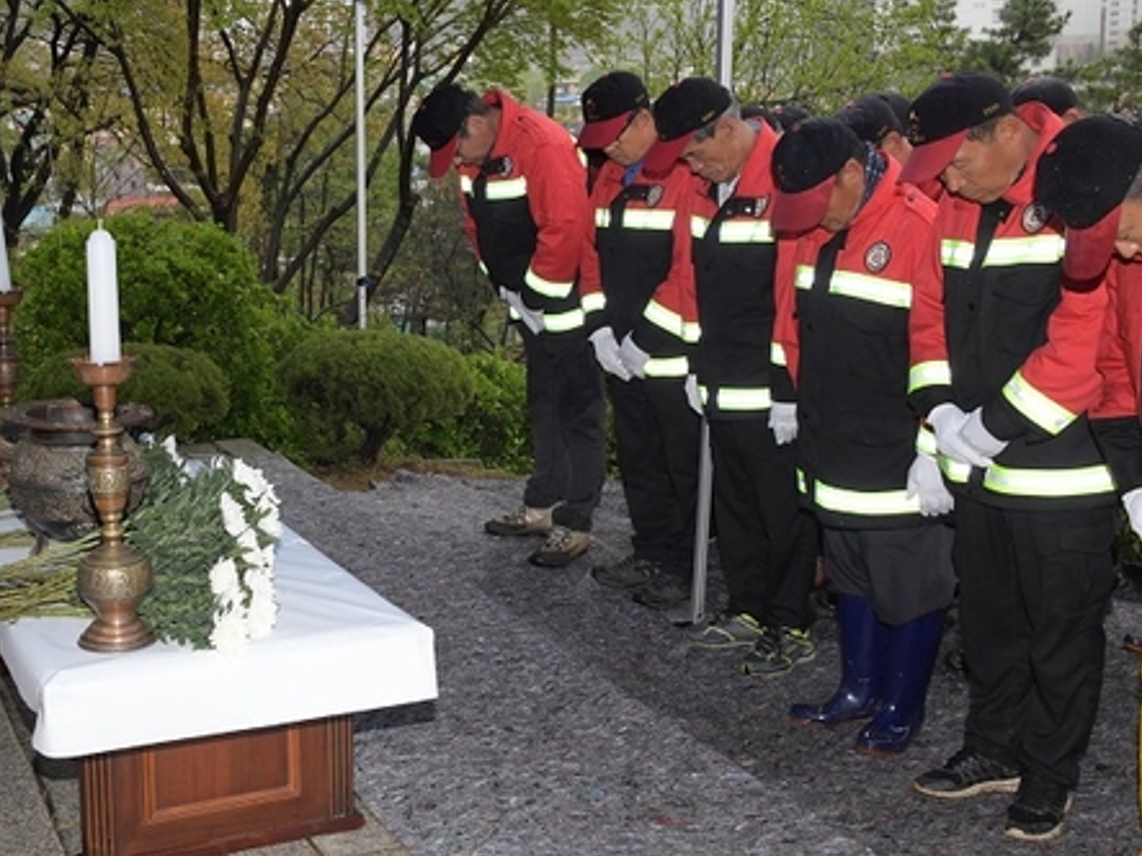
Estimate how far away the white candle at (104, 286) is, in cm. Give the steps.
Endpoints: (99, 225), (105, 365)
Actual span ≈ 30.6 cm
Span in the image = √((105 - 99)² + (365 - 225)²) = 140 px
Focal length ≈ 1480 px
Distance = focal length · actual span / span in the image = 1480 · 30.6 / 140 = 323.5 cm
